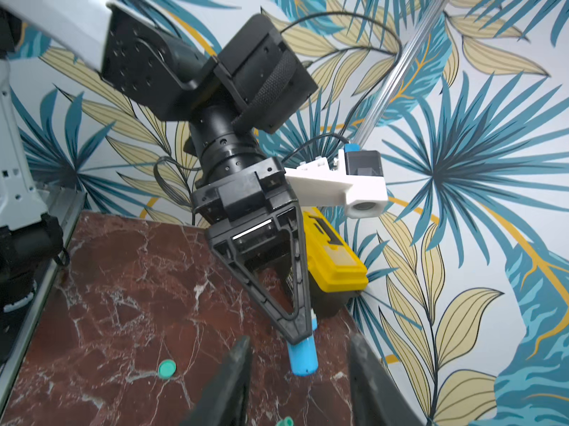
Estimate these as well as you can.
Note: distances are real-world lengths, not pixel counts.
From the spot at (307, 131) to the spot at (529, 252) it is 630 mm.
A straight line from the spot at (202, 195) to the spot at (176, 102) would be 94 mm long.
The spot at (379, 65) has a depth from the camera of 742 mm.
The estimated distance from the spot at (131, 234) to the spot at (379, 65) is 851 mm.
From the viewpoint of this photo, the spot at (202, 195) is 157 mm away.
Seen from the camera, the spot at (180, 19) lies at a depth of 525 mm.
